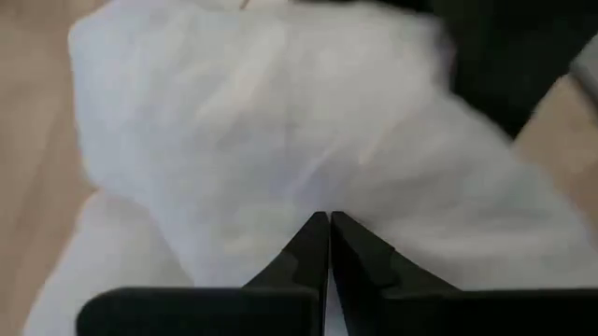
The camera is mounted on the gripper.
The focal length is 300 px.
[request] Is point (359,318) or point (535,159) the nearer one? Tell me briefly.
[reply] Point (359,318) is in front.
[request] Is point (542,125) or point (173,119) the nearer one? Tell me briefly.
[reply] Point (173,119) is in front.
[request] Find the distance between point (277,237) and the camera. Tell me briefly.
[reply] The depth is 4.7 inches.
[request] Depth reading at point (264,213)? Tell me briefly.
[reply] 4.9 inches from the camera.
